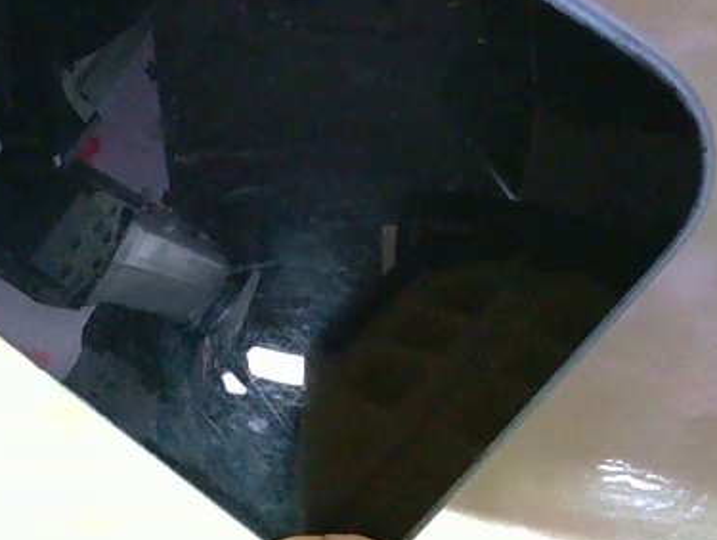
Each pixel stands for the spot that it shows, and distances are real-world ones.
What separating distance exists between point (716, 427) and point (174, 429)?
0.072m

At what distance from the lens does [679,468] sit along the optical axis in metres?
0.095

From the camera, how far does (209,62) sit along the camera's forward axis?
0.091 metres

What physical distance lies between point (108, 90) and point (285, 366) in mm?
43

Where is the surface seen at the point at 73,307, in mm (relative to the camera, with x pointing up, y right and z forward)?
(-5, -42, 106)

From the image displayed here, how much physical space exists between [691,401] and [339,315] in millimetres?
44

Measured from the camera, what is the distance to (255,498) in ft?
0.353

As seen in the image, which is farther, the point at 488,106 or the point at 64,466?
the point at 64,466

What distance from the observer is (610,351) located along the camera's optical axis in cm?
9.2

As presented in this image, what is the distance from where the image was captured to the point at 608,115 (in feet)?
0.272

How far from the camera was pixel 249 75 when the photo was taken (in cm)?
9.0

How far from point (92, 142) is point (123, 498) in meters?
0.057

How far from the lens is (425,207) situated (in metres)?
0.090

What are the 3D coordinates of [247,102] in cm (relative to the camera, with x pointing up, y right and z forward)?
(2.1, -1.4, 9.1)

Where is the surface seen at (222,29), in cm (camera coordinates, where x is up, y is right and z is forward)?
(2.9, -1.6, 8.9)

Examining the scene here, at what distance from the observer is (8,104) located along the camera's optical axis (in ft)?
0.325

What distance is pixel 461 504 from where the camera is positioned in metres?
0.103

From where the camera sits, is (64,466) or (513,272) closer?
(513,272)

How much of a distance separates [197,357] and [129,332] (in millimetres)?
11

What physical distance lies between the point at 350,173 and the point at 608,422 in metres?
0.045
